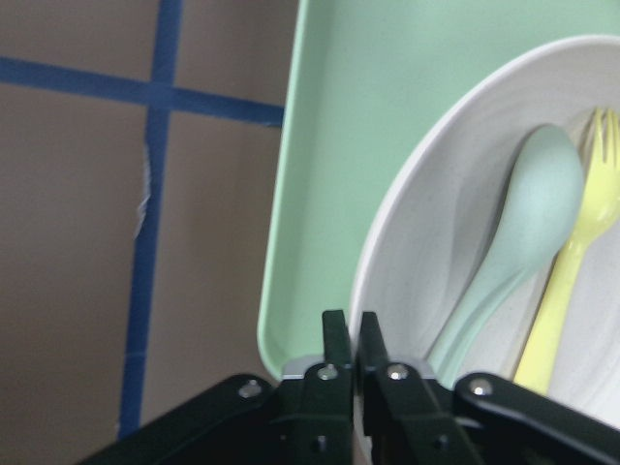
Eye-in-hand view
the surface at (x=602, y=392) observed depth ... 22.7 cm
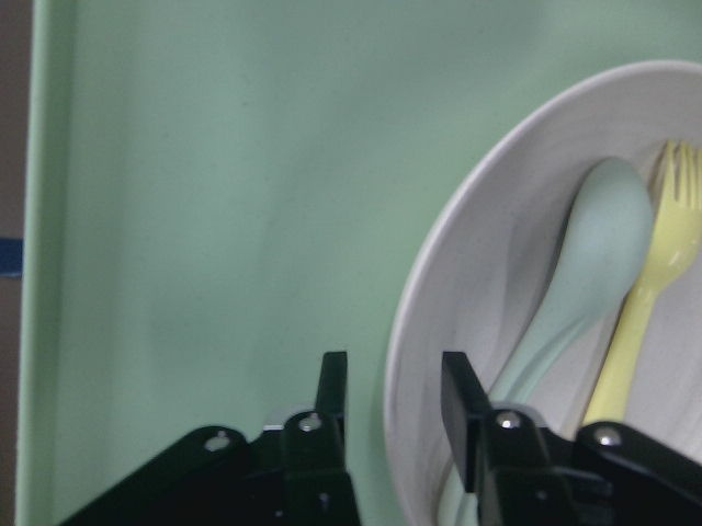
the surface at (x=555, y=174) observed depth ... 16.3 cm
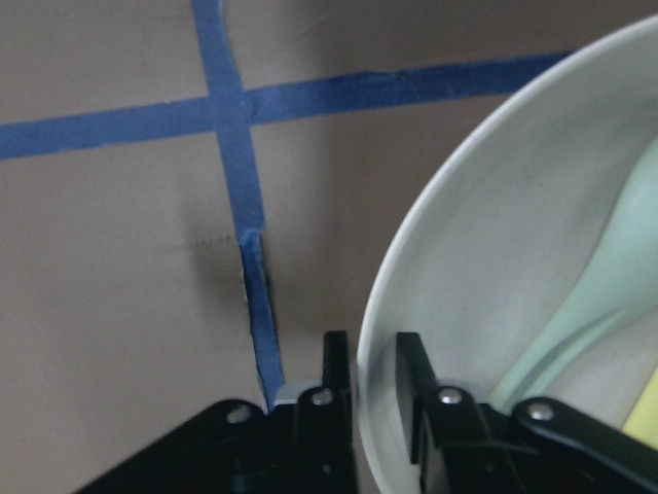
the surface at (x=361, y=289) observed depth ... 16.0 cm
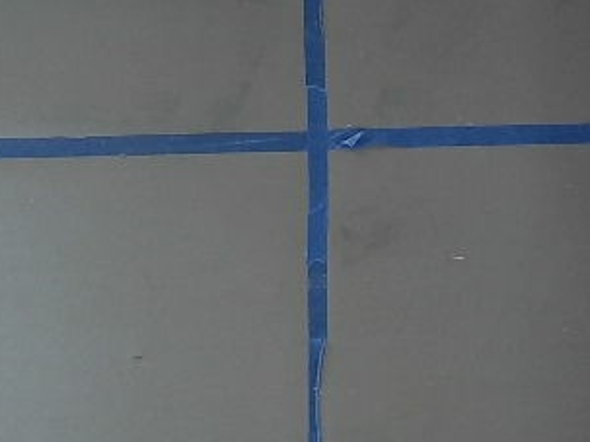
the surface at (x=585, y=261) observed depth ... 47.9 cm
